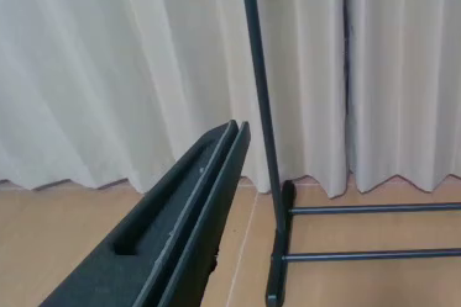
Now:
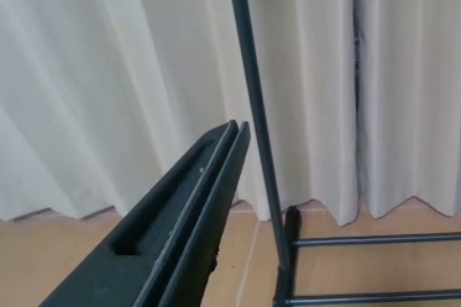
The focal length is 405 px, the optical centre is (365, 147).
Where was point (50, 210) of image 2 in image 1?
[69, 180]
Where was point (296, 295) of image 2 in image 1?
[290, 253]
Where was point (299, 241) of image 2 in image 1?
[294, 209]
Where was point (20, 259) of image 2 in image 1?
[43, 223]
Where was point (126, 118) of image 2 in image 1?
[143, 97]
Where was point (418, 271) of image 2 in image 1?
[399, 236]
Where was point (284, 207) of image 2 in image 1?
[282, 181]
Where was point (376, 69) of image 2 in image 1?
[363, 56]
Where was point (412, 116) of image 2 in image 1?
[395, 99]
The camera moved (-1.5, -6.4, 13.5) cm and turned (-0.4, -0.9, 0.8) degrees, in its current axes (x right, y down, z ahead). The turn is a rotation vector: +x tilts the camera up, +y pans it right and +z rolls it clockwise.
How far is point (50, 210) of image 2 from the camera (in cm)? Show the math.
Same point in image 1: (69, 180)
Lens distortion: too large to triangulate
Depth ≈ 113.5 cm
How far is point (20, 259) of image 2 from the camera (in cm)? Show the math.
Same point in image 1: (43, 223)
Lens distortion: too large to triangulate
Depth ≈ 102.4 cm
